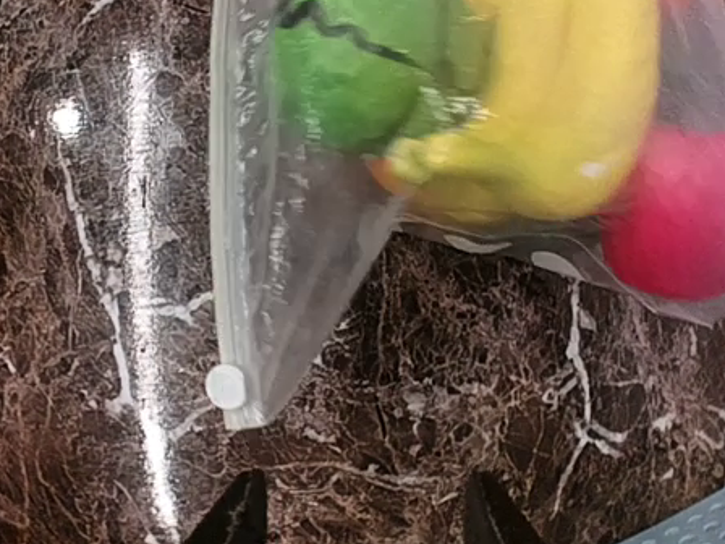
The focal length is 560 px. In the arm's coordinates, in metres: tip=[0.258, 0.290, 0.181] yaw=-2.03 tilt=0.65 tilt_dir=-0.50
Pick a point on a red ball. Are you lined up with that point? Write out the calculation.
Red ball: pixel (714, 227)
Going straight down, the gripper lands at: (355, 396)
Offset right in the picture: about 0.125 m
Offset up in the picture: about 0.062 m
Picture right, in the arm's axes = (cos(yaw), sin(yaw)) = (cos(-2.03), sin(-2.03)) = (-0.443, -0.896)
Picture up, in the arm's axes = (-sin(yaw), cos(yaw)) = (0.896, -0.443)
Move = offset right * picture right + offset up * picture up = 0.125 * (-0.443, -0.896) + 0.062 * (0.896, -0.443) = (0.000, -0.139) m
Goal = tip + move = (0.258, 0.290) + (0.000, -0.139) = (0.258, 0.151) m
Length of the move = sqrt(0.000^2 + (-0.139)^2) = 0.139 m
Lined up (within 0.02 m)? 0.139 >= 0.02, so no
